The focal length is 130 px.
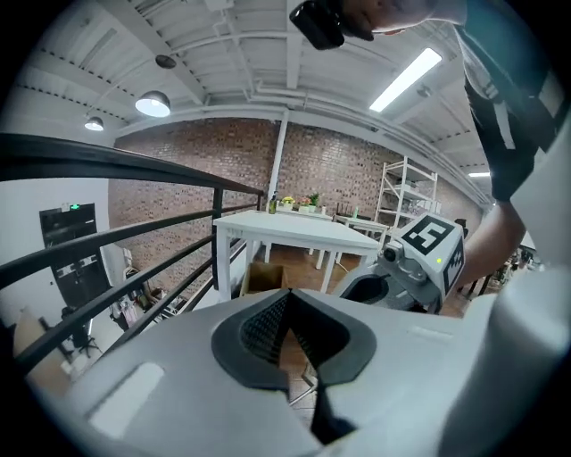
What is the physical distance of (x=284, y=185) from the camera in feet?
7.557

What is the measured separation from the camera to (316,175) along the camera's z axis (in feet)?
7.499

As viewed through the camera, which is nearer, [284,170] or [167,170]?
[167,170]

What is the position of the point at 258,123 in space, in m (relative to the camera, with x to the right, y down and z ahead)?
(-0.507, -1.903, 2.118)

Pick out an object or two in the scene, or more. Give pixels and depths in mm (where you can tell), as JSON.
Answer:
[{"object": "cardboard box", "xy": [262, 279], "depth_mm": 1168}, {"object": "white table", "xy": [295, 230]}]

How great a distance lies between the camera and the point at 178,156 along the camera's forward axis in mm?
2166

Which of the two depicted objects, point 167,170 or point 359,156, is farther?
point 359,156

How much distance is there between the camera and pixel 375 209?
2397 mm

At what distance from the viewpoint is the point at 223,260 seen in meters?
0.602

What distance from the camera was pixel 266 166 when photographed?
224.6cm

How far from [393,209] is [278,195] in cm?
237.8

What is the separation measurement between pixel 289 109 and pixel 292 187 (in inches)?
53.48

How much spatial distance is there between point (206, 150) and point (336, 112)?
2389mm

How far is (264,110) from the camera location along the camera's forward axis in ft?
6.370

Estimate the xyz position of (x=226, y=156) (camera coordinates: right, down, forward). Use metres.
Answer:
(-1.094, -1.283, 2.203)

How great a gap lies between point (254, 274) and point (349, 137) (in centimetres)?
280.1

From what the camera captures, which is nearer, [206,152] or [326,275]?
[326,275]

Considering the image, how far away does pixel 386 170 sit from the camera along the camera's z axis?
7.237ft
